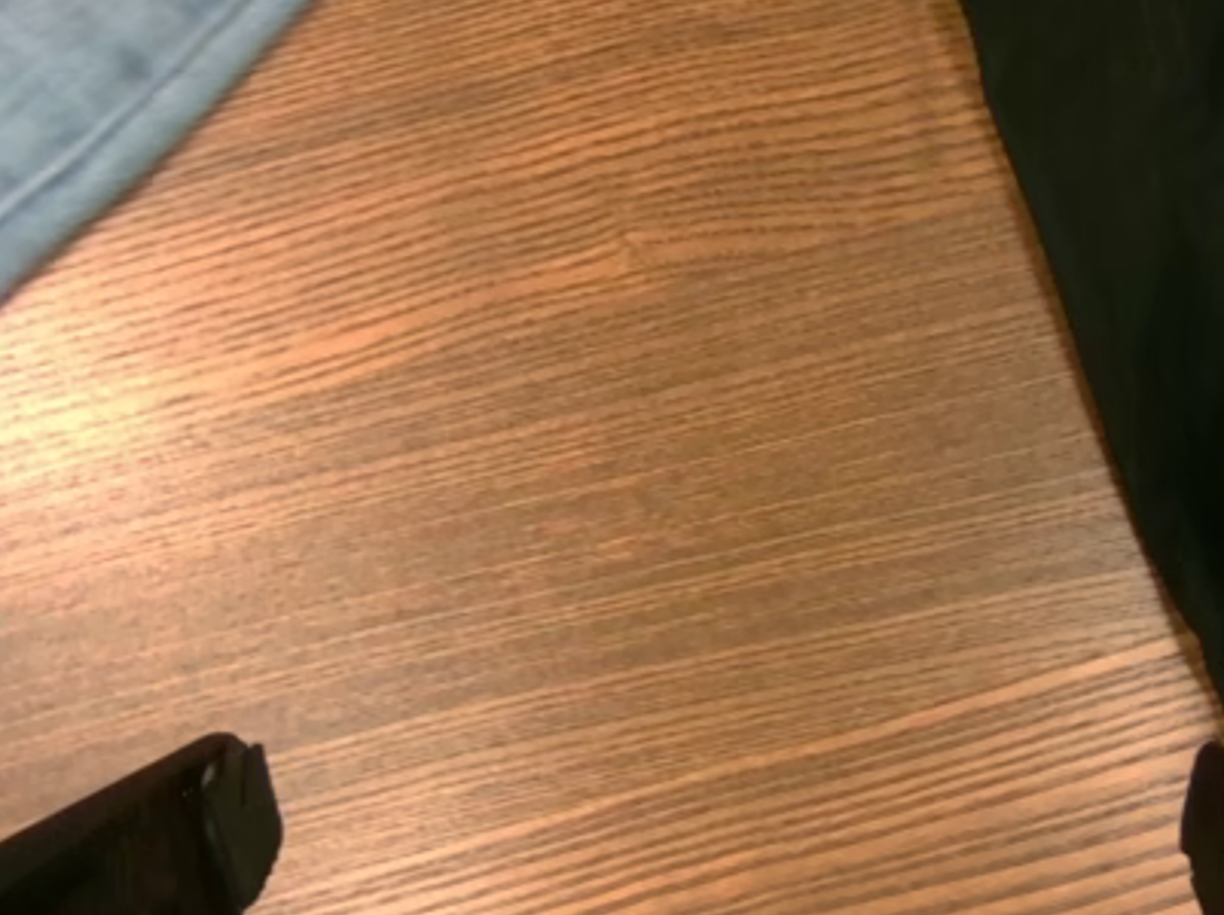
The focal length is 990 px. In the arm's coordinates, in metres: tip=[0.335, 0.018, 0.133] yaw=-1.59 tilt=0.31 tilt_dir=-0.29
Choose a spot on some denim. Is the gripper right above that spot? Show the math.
Denim: at (16, 19)
Where the gripper would land: (680, 489)
Offset right in the picture ≈ -0.144 m
Offset up in the picture ≈ 0.105 m
Picture right, in the arm's axes = (cos(yaw), sin(yaw)) = (cos(-1.59), sin(-1.59)) = (-0.019, -1.000)
Picture up, in the arm's axes = (-sin(yaw), cos(yaw)) = (1.000, -0.019)
Move = offset right × picture right + offset up × picture up = -0.144 × (-0.019, -1.000) + 0.105 × (1.000, -0.019) = (0.108, 0.142) m
New position = tip + move = (0.335, 0.018) + (0.108, 0.142) = (0.443, 0.160) m
Distance to move = √(0.108² + 0.142²) = 0.178 m
Lined up (within 0.02 m)? 0.178 ≥ 0.02, so no
